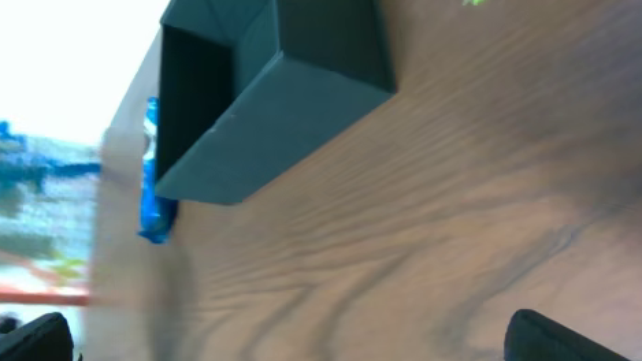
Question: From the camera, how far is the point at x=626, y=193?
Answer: Looks like 16.3 centimetres.

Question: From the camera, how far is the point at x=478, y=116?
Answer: Looks like 21.5 centimetres.

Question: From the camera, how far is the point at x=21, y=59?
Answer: Looks like 85.2 centimetres.

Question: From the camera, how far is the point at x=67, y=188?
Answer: Looks like 98.6 centimetres.

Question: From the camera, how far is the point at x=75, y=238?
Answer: Looks like 95.9 centimetres.

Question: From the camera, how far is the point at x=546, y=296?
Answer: Looks like 17.7 centimetres.

